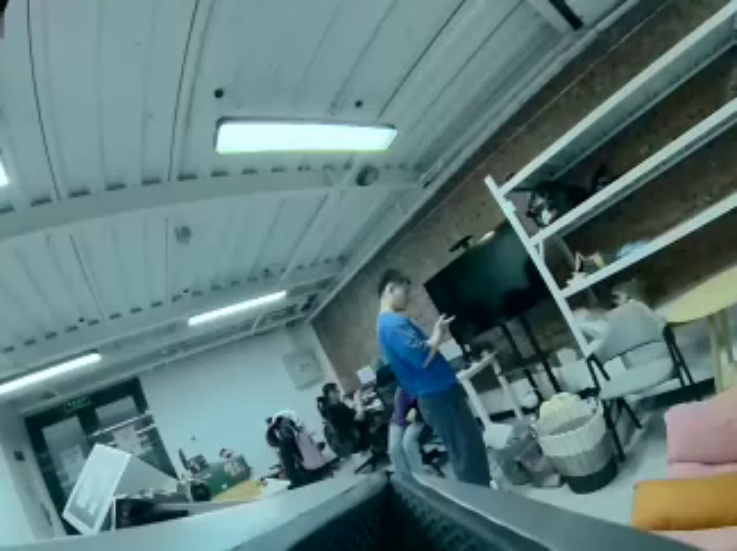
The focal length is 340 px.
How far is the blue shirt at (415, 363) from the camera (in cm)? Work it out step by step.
Actual size: about 51.0 cm
Opposite edges: (379, 318), (438, 390)
Apparent size = sqrt((438 - 379)^2 + (390 - 318)^2) = 93 px
Depth = focal length * actual size / apparent size = 340 * 51.0 / 93 = 186.5 cm
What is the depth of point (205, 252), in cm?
317.4
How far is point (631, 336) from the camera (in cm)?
188.2
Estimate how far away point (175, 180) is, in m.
2.120
